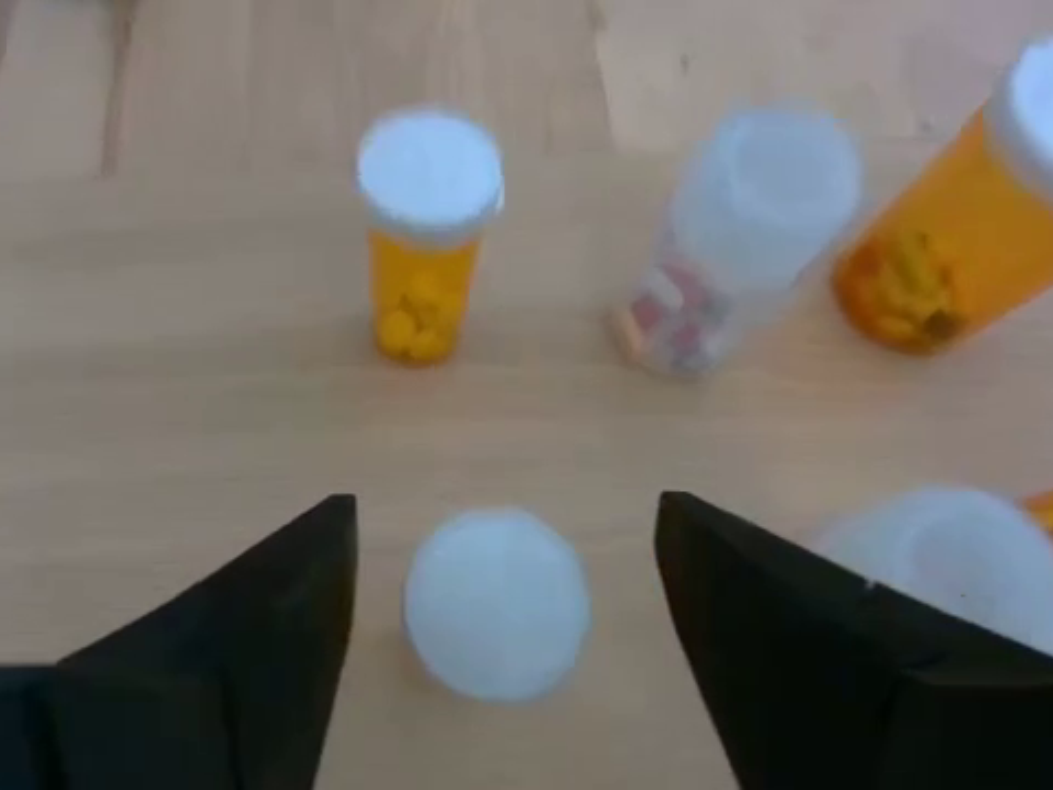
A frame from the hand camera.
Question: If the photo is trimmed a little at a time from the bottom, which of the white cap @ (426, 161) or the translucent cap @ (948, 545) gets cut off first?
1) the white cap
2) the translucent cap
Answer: 2

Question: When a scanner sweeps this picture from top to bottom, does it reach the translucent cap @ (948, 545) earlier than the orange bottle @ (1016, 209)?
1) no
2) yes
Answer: 1

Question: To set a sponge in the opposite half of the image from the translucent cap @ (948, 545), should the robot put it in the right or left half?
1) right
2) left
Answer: 2

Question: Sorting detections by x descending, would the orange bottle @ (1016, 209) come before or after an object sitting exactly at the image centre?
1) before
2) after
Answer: 1

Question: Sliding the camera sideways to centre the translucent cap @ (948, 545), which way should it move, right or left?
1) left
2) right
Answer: 2

